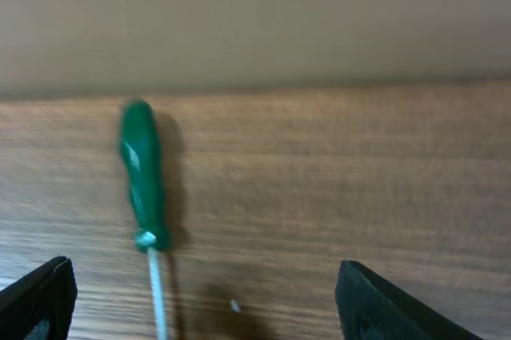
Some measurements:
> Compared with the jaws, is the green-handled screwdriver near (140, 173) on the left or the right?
left
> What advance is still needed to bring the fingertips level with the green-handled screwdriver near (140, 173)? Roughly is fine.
6cm
